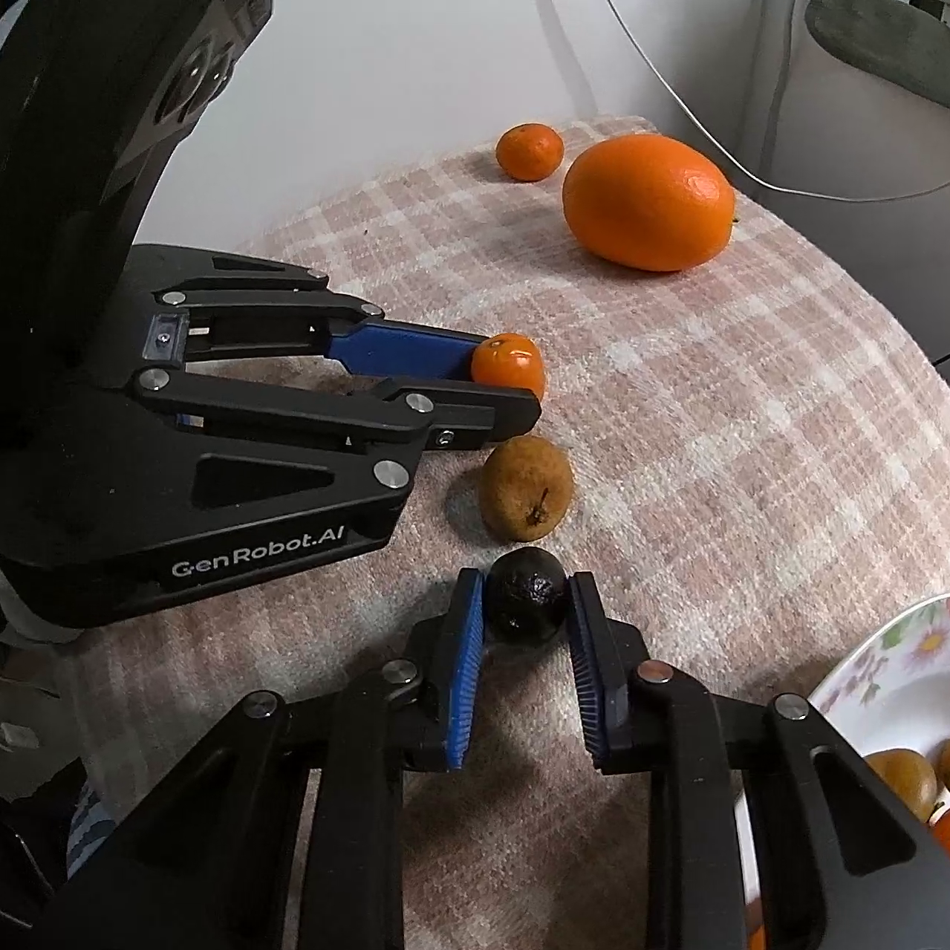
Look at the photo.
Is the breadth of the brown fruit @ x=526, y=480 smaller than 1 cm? Nope
